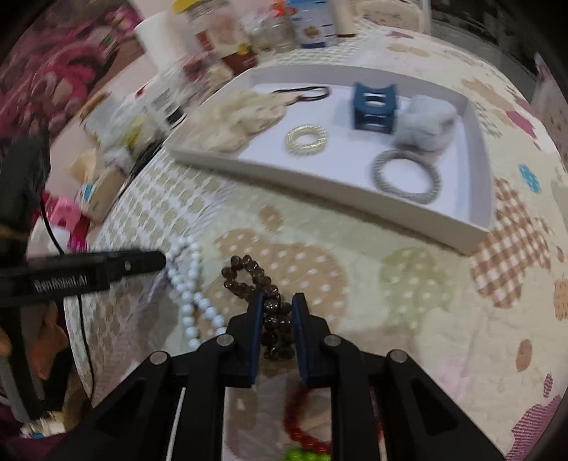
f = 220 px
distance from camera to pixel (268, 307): 0.120 m
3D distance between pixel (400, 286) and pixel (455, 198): 0.091 m
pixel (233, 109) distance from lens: 0.218 m
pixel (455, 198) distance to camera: 0.127 m
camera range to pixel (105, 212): 0.273 m
